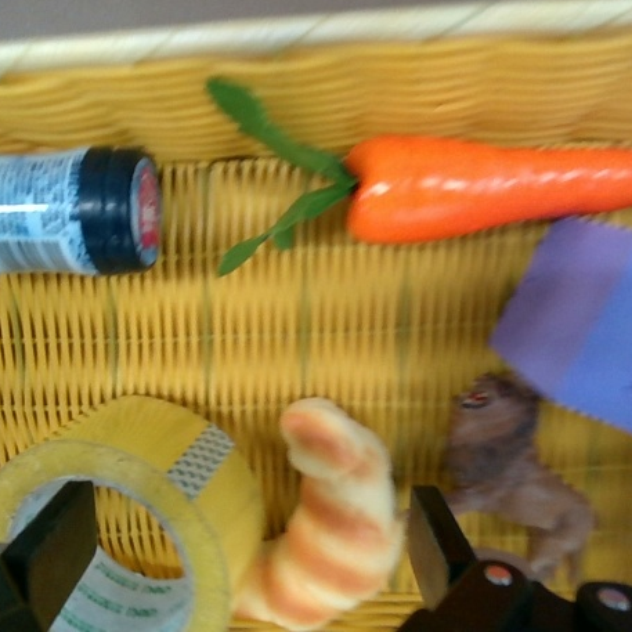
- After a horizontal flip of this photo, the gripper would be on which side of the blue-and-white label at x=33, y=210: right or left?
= left
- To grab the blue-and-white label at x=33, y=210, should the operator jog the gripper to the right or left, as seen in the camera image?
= left
